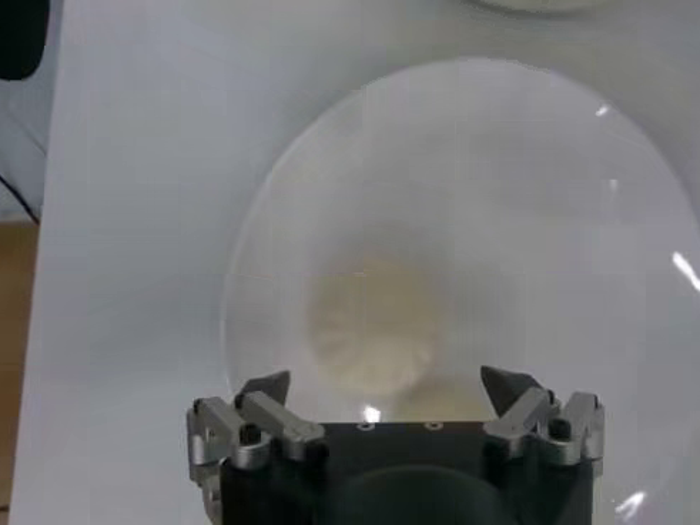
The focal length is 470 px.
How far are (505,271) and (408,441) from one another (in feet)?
0.567

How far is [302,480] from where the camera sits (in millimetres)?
139

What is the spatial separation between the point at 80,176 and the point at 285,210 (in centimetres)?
11.5

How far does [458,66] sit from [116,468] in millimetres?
300

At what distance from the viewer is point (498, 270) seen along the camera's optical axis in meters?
0.296

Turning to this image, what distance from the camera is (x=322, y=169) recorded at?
0.870 feet

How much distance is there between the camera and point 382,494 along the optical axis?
126 mm

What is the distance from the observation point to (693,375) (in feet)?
1.023

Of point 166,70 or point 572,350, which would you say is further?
point 572,350

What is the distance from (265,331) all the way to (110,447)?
0.356ft

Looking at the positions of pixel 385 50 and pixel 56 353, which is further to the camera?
pixel 385 50

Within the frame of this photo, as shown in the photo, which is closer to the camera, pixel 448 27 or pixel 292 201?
pixel 292 201

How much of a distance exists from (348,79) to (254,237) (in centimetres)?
11.4

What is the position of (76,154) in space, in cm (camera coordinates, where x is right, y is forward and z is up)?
(-15.1, 26.4, 5.9)

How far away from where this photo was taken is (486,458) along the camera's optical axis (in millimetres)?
145

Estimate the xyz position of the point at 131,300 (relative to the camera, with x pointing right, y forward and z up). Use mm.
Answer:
(-122, 267, -21)

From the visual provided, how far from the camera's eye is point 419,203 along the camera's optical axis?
286mm

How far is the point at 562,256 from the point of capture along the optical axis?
30.2 cm

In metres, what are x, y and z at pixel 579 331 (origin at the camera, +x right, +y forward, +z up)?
(0.152, 0.304, -0.046)

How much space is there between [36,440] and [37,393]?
2.6cm

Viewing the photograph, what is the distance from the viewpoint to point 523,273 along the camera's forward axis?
299 mm
